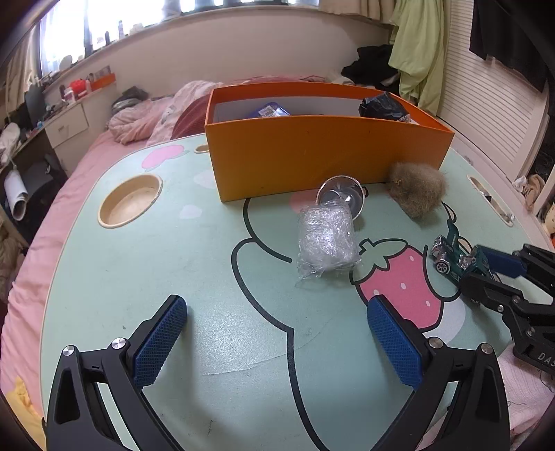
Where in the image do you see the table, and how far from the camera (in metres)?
[173, 277], 0.124 metres

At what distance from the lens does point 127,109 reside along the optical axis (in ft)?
2.346

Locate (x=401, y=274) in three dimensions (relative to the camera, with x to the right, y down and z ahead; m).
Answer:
(0.083, 0.026, 0.125)

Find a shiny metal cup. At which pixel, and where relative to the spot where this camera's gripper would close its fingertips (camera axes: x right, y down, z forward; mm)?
[341, 196], offset (45, -62, 11)

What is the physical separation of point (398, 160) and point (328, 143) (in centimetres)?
7.9

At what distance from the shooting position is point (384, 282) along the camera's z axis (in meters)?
0.121

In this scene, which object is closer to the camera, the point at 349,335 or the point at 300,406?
the point at 300,406

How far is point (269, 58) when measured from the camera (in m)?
0.977

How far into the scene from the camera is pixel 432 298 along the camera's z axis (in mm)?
112

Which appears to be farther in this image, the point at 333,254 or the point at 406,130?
the point at 406,130

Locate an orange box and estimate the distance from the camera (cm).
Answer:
(325, 155), 15.0 cm

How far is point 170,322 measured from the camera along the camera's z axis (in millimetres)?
88

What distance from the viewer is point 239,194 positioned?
16.3cm

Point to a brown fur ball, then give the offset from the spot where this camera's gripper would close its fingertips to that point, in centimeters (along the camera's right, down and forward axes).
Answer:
(416, 189), offset (11.0, -7.2, 1.1)

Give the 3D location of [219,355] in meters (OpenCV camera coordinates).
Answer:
(-0.030, 0.062, 0.096)

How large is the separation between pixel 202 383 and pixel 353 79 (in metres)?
1.486

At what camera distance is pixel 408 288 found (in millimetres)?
118

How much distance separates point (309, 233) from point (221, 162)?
0.250 feet

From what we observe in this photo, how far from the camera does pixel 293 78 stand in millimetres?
1072

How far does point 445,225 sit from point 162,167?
11.75 inches

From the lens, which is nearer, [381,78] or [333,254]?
[333,254]
